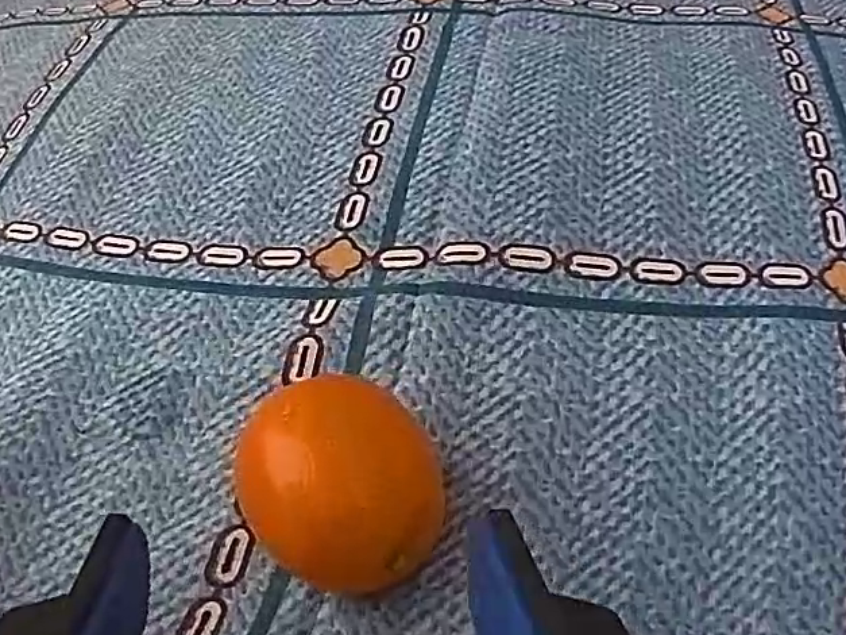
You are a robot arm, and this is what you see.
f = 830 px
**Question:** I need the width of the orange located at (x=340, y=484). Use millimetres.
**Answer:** 43 mm

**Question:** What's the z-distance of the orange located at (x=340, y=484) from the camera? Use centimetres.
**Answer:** Looks like 14 cm.

